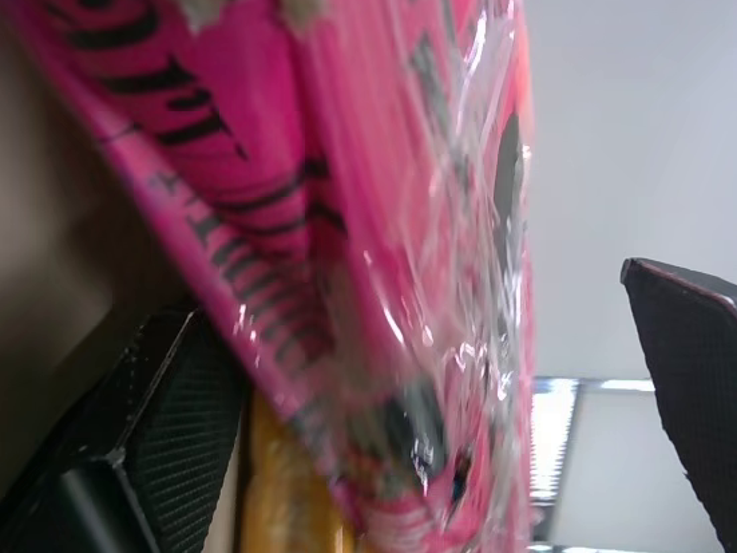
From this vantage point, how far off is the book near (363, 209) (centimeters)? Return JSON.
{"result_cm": 6.1}
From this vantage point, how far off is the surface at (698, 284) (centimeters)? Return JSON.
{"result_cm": 7.8}
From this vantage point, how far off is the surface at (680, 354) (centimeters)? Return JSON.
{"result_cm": 8.1}
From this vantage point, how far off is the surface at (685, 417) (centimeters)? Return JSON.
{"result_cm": 8.0}
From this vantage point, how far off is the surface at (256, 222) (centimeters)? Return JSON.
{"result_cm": 6.2}
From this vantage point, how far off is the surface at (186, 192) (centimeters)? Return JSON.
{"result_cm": 6.0}
